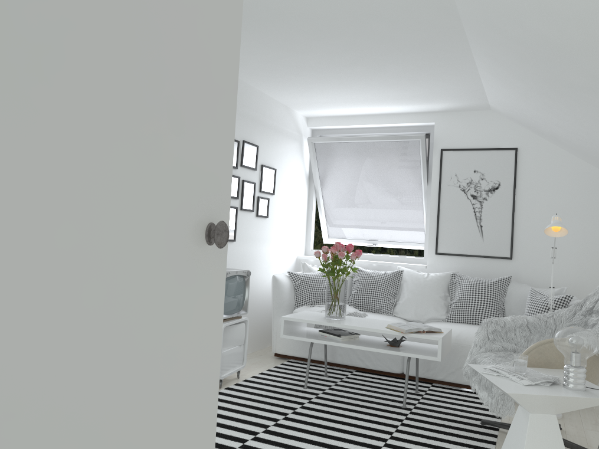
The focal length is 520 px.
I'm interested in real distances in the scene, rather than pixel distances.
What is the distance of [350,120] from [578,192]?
2369mm

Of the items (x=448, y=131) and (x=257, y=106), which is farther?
(x=448, y=131)

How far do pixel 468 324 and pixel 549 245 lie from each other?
3.74 feet

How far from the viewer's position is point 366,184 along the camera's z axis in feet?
19.0

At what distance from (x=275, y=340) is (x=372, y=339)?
114 cm

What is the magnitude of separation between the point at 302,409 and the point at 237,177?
2080mm

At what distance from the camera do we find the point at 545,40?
2658 millimetres

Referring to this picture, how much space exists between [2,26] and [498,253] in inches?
200

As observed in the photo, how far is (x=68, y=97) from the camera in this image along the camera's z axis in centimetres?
56

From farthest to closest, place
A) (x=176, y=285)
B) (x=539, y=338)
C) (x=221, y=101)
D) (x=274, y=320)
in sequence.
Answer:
(x=274, y=320), (x=539, y=338), (x=221, y=101), (x=176, y=285)

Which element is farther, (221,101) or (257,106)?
(257,106)

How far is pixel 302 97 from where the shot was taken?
16.7 feet

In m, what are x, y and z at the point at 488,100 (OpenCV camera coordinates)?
(1.73, -1.14, 4.77)

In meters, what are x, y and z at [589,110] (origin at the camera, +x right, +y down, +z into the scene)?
(1.83, -0.72, 3.30)

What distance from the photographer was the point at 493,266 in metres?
5.06

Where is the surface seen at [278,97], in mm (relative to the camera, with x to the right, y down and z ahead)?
(-209, -1248, 5144)

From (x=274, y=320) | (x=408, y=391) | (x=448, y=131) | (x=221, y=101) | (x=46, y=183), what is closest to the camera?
(x=46, y=183)

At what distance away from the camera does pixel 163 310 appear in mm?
693

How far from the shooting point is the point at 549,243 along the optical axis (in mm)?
4868

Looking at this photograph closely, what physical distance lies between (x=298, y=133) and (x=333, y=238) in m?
1.36

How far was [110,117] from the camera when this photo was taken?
61 cm

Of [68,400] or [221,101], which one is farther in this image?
[221,101]

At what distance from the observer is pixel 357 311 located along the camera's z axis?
15.8 feet
